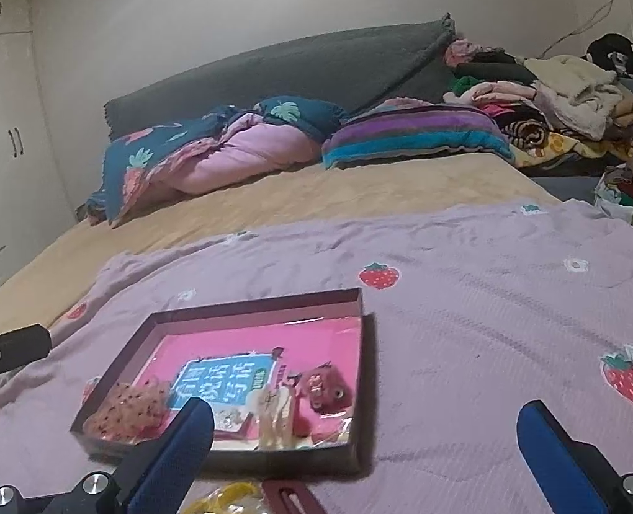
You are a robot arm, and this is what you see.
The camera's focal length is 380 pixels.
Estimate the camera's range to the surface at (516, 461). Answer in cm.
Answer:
22.3 cm
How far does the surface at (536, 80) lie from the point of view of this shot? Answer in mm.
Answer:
1459 mm
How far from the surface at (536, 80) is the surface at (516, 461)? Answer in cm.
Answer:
182.6 cm
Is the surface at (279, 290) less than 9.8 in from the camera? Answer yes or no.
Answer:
no
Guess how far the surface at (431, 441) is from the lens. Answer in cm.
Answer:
26.3 cm
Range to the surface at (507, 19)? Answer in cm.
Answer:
172.4 cm
